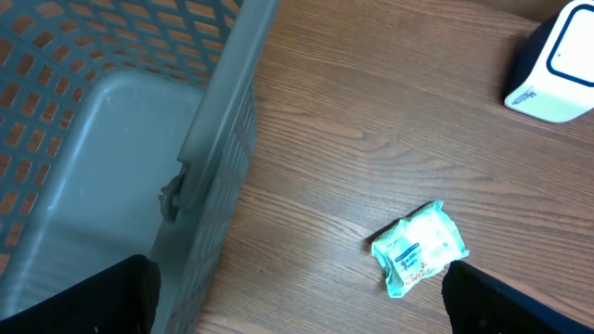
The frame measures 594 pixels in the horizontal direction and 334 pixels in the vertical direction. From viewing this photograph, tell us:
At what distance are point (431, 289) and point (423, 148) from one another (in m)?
0.183

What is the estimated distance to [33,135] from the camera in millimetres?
349

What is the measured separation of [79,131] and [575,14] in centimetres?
62.2

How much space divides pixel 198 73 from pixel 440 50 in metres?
0.341

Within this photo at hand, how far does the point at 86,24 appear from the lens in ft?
1.031

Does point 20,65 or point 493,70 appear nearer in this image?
point 20,65

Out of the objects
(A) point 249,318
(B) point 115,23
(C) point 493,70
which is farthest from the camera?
(C) point 493,70

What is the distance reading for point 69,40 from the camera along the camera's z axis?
1.059 ft

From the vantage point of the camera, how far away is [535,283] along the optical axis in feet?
1.249

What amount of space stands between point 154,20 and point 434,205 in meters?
0.373

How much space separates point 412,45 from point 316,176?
24.0 cm

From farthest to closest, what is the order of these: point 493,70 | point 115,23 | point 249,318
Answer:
1. point 493,70
2. point 249,318
3. point 115,23

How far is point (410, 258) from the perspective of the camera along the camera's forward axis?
0.361 meters

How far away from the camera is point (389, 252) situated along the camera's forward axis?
0.364 m

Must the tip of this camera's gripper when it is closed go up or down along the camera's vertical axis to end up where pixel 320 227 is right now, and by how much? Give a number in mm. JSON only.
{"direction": "down", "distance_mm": 44}

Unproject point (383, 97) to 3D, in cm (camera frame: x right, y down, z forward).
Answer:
(12.1, -9.9, 42.5)

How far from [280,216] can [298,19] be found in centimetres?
29.1

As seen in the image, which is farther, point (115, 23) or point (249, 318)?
point (249, 318)

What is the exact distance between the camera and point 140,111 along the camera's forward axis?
39.8cm

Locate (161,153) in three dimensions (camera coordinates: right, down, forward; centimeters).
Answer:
(-17.8, -1.9, 38.9)

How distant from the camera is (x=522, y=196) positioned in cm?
40.0

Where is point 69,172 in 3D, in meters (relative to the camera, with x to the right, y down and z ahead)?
(-0.293, 0.005, 0.382)

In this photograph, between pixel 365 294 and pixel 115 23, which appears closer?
pixel 115 23

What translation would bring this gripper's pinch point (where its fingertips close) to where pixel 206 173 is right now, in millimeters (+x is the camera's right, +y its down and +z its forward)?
(-45, -31, 58)

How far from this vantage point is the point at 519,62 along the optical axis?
42.0 cm

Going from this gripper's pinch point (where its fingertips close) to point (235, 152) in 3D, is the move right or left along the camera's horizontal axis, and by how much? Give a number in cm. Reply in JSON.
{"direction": "left", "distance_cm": 5.7}

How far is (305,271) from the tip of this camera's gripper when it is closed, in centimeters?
30.6
